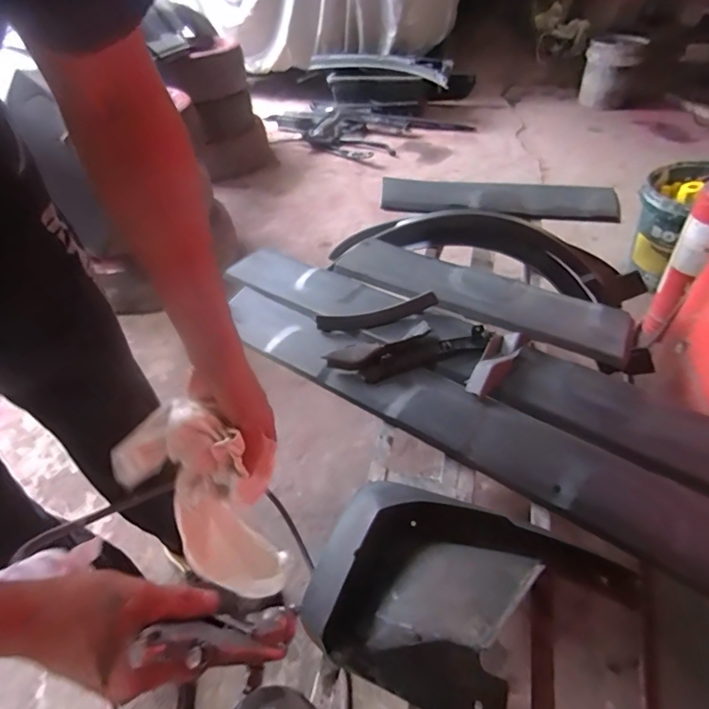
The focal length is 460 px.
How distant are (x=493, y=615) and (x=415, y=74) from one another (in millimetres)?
2673

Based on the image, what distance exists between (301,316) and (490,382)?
38.6cm

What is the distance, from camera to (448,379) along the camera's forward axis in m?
0.791

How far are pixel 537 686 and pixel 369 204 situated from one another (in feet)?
6.092

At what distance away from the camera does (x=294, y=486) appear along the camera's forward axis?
977mm

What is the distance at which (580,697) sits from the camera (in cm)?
74.8

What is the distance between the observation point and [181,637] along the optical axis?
0.314 m

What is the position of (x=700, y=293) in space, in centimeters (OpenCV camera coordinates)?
(77.1, -13.6, 101.4)

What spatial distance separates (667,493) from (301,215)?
1.796 m

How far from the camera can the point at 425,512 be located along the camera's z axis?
647 mm

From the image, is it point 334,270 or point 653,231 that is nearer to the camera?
point 334,270

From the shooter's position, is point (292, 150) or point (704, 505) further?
point (292, 150)

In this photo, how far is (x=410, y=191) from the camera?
46.18 inches

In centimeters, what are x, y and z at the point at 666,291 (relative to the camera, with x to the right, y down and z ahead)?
(84.6, -17.1, 123.6)

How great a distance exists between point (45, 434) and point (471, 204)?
1230 mm

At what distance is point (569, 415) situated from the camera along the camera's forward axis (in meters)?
0.744

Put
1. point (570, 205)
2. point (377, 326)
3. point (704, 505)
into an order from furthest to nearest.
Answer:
point (570, 205), point (377, 326), point (704, 505)

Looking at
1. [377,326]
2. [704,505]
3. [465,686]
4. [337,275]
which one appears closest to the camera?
[465,686]

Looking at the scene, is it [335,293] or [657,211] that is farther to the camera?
[657,211]

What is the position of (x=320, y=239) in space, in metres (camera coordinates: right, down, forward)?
(-0.140, -0.472, 1.862)

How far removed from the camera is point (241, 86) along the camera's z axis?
7.311ft

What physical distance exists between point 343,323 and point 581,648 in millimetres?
721

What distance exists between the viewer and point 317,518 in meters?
0.948
